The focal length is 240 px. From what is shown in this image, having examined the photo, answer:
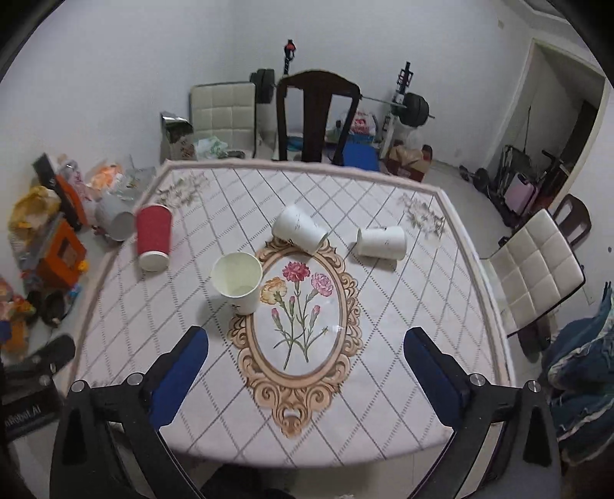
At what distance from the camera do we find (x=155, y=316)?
34.5cm

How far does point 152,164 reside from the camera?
0.880m

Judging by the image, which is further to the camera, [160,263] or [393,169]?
[393,169]

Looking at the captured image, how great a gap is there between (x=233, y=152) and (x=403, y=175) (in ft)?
5.144

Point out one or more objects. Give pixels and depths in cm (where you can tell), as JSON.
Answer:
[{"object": "dark wooden chair", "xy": [316, 114], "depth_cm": 104.4}, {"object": "orange box", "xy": [61, 255]}, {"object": "oval flower medallion", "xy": [302, 326], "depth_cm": 37.0}, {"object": "cream padded chair", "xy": [537, 268]}, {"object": "red ribbed cup", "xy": [154, 237], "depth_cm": 36.7}, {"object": "grey cup", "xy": [114, 220], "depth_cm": 37.8}]

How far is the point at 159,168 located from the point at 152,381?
29.02 inches

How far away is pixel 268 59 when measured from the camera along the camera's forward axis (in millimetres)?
1503

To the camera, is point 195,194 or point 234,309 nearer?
point 234,309

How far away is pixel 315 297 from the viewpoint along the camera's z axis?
40.4cm

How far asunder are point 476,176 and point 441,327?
2841 millimetres

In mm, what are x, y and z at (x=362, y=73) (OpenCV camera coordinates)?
(521, -1709, 1616)

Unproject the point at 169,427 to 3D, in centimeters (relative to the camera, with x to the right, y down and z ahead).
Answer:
(-20.3, 24.8, 24.1)

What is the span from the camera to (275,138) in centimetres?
220.6

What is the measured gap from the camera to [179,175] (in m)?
0.582

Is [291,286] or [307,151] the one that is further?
[307,151]

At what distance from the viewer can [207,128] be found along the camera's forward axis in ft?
3.806

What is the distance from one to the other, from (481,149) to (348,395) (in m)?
3.185

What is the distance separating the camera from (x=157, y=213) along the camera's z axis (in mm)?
386
